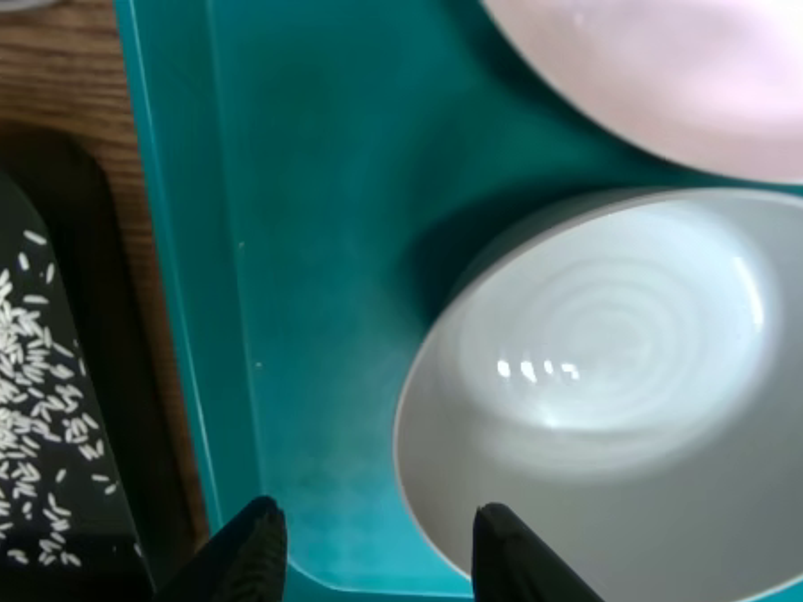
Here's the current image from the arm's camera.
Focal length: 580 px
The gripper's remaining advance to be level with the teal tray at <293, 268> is 0.09m.
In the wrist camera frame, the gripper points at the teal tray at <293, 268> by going up.
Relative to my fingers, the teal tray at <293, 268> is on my left.
